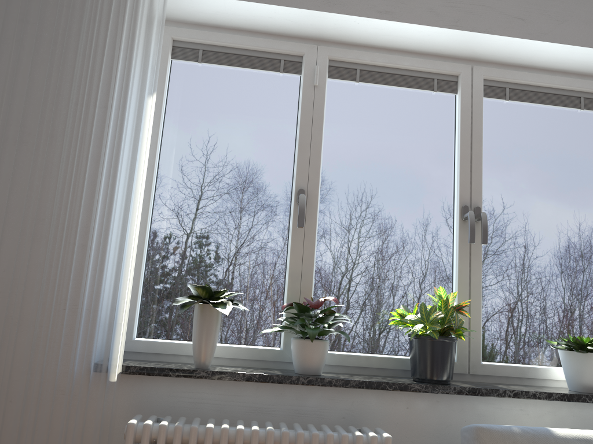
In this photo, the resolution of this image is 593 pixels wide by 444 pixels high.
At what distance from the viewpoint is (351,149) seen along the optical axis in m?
2.38

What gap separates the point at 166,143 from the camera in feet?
7.48

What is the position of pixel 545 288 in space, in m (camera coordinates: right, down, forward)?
(1.15, 0.26, 2.37)

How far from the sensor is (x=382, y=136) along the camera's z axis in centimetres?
241

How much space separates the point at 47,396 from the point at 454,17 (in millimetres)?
2224

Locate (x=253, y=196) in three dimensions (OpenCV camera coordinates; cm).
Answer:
(-19, -15, 228)

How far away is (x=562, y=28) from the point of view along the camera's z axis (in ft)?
7.61

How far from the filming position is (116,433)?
1.82 metres

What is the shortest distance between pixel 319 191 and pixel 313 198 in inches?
1.8

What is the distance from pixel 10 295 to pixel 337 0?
1744 millimetres

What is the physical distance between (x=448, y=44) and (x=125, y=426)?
2080 mm

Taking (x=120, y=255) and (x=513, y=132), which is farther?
(x=513, y=132)

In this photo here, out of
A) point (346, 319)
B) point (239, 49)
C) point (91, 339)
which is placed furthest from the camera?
point (239, 49)

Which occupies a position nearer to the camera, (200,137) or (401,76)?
(200,137)

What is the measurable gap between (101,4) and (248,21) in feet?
2.06

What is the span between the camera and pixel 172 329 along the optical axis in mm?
2147

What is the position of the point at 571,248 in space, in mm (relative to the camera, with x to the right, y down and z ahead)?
(1292, 84, 2415)

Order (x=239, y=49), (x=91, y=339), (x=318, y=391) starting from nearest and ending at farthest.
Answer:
(x=91, y=339), (x=318, y=391), (x=239, y=49)

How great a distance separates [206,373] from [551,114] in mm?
2030

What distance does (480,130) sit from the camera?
2.42m

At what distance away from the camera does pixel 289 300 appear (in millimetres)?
2183

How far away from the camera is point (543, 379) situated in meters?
2.26

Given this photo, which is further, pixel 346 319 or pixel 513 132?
pixel 513 132
